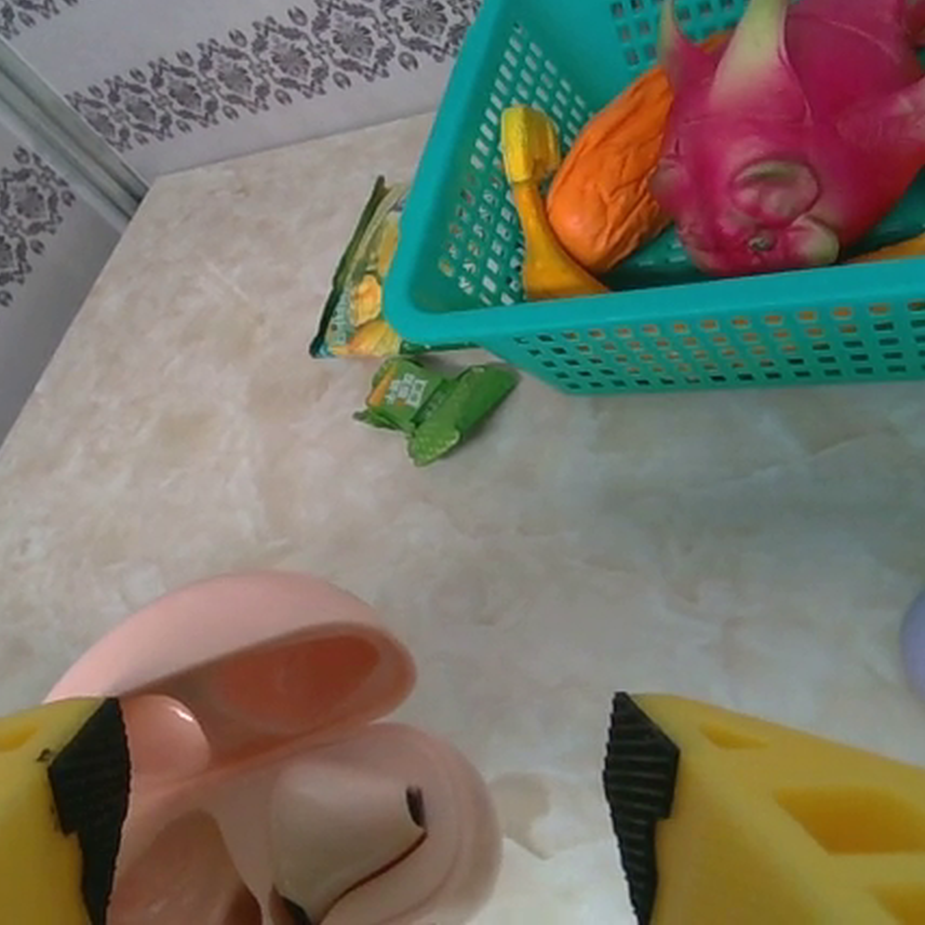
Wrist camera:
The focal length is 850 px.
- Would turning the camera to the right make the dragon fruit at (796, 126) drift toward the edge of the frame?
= no
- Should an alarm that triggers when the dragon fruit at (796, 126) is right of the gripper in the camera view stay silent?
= no
